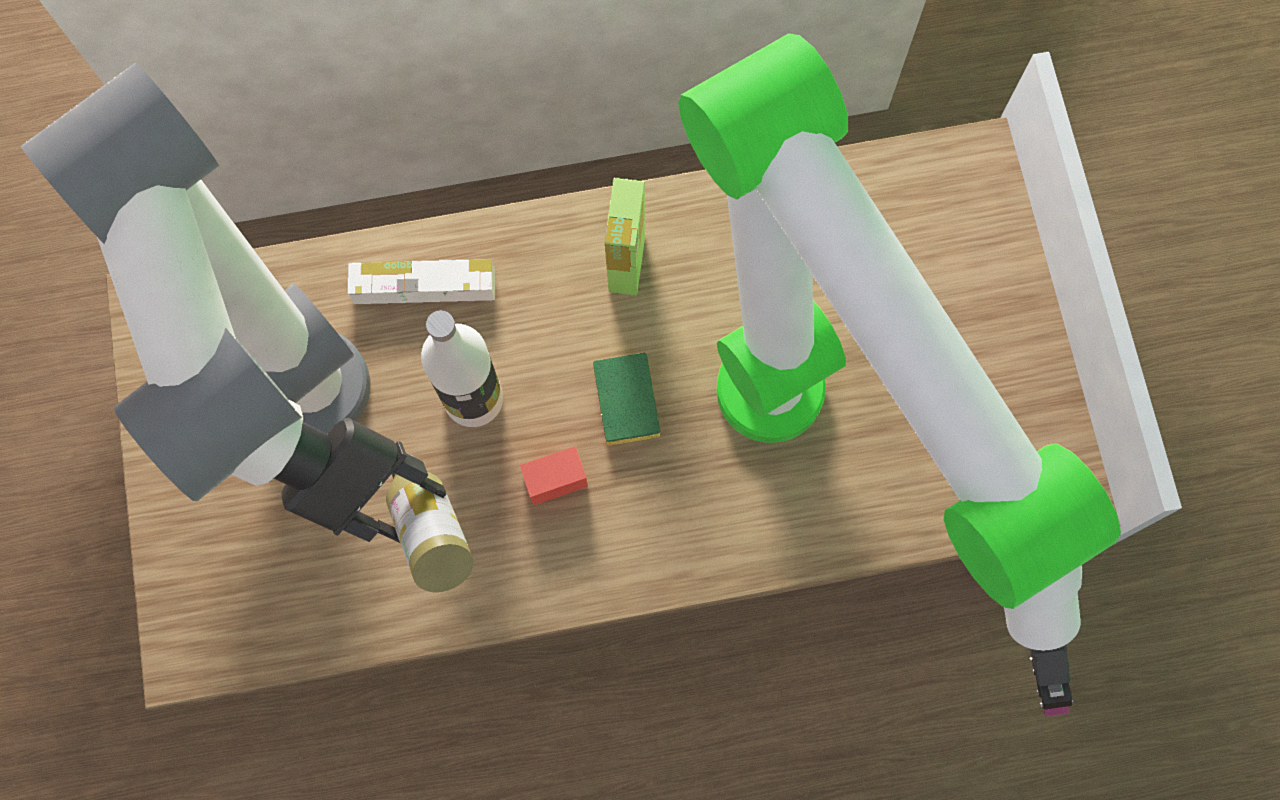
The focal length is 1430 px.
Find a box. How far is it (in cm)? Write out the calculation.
Location: (421, 281)
Edge pixels: (348, 283), (494, 279)
Apparent span = sqrt((494 - 348)^2 + (283 - 279)^2) = 146 px
Real span: about 18.6 cm
Depth = focal length * real span / apparent span = 1430 * 18.6 / 146 = 182.2 cm
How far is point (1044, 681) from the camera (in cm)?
135.7
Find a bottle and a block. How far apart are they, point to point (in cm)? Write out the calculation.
Bottle: at (429, 535), depth: about 136.6 cm
Block: at (554, 475), depth: about 174.7 cm
Gap in the image plane: about 10.3 cm
Depth gap = 174.7 - 136.6 = 38.1 cm
Total distance = sqrt(gap in the image plane^2 + depth gap^2) = sqrt(10.3^2 + 38.1^2) = 39.5 cm
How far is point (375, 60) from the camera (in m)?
2.137
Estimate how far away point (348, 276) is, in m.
1.830
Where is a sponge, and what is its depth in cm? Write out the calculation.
Location: (626, 399)
Edge pixels: (619, 357), (633, 440)
Apparent span = sqrt((633 - 619)^2 + (440 - 357)^2) = 84 px
Real span: about 10.8 cm
Depth = focal length * real span / apparent span = 1430 * 10.8 / 84 = 183.9 cm
